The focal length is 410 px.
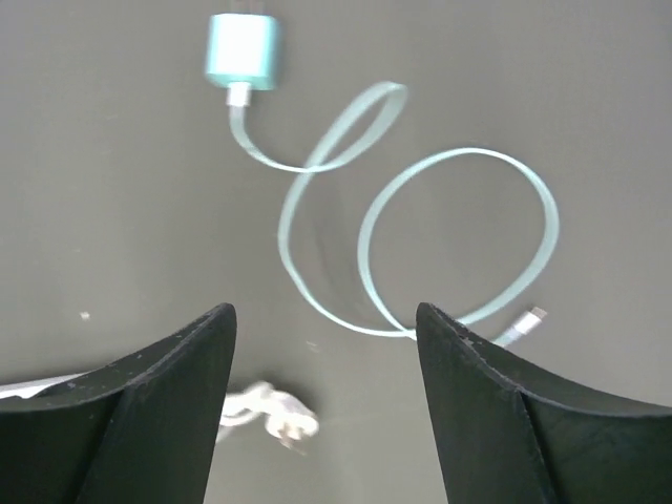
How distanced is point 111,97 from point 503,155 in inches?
11.85

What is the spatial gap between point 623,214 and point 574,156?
0.053 metres

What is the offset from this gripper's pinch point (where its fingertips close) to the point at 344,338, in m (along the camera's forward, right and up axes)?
(0.156, 0.010, -0.041)

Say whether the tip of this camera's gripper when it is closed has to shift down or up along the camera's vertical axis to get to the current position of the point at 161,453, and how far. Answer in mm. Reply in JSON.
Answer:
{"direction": "down", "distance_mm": 21}

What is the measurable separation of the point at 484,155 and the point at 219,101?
201 millimetres

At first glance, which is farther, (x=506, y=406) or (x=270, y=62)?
(x=270, y=62)

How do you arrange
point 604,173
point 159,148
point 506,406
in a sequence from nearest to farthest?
point 506,406, point 604,173, point 159,148

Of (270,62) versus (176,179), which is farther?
(176,179)

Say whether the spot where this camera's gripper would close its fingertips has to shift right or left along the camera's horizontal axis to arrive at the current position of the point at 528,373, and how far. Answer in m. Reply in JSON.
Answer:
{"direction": "right", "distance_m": 0.044}

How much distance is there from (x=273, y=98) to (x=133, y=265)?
167 millimetres

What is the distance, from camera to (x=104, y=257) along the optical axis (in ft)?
1.050

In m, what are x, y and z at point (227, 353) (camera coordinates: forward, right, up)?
(0.137, -0.036, -0.033)

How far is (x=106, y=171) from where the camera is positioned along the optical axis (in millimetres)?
319

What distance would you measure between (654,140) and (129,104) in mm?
388

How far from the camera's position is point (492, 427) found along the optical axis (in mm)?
79

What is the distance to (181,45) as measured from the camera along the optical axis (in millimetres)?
313

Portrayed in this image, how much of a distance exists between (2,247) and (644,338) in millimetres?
493

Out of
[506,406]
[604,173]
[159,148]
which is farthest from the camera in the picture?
[159,148]

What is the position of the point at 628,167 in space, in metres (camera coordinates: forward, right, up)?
(0.288, 0.207, 0.062)

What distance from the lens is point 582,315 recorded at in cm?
29.1

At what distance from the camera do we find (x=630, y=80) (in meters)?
0.287

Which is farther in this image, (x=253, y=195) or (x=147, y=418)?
(x=253, y=195)

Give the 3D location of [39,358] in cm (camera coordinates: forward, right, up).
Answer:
(32.5, -23.7, -8.3)

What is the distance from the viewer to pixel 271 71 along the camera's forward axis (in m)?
0.296

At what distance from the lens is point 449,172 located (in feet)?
0.977

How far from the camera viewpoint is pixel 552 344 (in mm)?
293

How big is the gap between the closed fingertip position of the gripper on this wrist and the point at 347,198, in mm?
167
